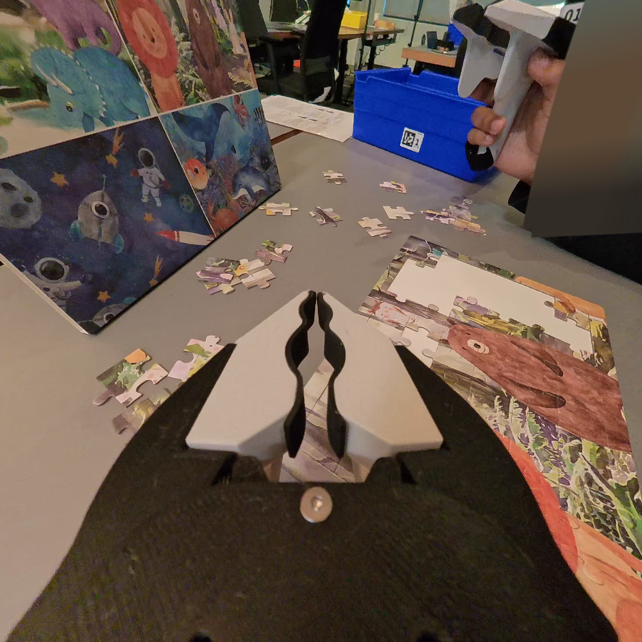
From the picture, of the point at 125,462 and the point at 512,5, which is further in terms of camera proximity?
the point at 512,5

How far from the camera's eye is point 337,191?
1.328 ft

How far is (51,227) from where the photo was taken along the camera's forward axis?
6.82 inches

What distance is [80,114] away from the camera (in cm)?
17.8

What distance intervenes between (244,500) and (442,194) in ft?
1.63

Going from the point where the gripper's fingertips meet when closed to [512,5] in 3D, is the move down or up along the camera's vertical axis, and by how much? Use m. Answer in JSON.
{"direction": "up", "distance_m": 0.242}

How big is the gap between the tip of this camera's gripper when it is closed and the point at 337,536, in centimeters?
11.8

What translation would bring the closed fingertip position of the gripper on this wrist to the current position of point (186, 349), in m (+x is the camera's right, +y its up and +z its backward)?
(-0.103, -0.036, -0.054)

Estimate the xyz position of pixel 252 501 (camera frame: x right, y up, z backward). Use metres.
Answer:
(-0.013, -0.034, -0.051)

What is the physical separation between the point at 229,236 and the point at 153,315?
0.412ft

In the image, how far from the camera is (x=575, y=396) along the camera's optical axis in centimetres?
21.2

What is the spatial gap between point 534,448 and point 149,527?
227 mm

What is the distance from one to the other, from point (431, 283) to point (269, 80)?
231.8cm

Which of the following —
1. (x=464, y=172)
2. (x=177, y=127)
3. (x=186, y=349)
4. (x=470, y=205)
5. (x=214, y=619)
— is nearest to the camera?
(x=214, y=619)

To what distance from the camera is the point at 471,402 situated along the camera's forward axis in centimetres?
20.0

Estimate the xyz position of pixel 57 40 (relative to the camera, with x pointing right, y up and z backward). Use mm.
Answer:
(-160, 170, -163)

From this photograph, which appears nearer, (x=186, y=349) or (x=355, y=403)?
(x=355, y=403)

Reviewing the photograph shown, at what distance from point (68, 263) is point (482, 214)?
1.569ft

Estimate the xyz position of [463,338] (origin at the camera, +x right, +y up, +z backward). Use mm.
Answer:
(127, -16, -240)

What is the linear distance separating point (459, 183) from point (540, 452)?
44.8cm

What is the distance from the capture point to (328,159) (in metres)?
0.48

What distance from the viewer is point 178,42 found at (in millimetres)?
227

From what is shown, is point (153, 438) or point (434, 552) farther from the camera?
point (153, 438)

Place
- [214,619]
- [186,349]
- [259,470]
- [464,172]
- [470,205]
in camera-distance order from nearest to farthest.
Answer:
[214,619] → [259,470] → [186,349] → [470,205] → [464,172]

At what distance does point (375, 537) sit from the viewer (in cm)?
4.6

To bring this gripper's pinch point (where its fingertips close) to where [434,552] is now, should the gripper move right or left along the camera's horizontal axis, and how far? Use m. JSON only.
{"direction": "right", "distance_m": 0.019}

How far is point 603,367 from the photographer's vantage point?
0.766ft
